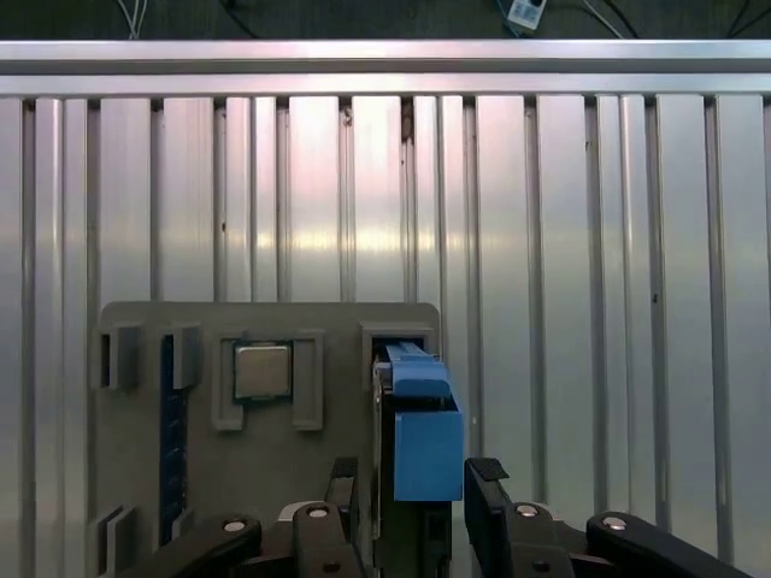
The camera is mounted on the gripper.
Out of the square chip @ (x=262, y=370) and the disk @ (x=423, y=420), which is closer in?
the disk
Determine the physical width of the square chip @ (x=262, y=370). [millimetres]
32 millimetres
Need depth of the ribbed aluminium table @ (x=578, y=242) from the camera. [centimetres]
30.8 centimetres
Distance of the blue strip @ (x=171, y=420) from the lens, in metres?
0.272 metres
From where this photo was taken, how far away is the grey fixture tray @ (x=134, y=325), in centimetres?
28.4 centimetres
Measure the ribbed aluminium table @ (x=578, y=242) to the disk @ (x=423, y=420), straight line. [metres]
0.214 metres
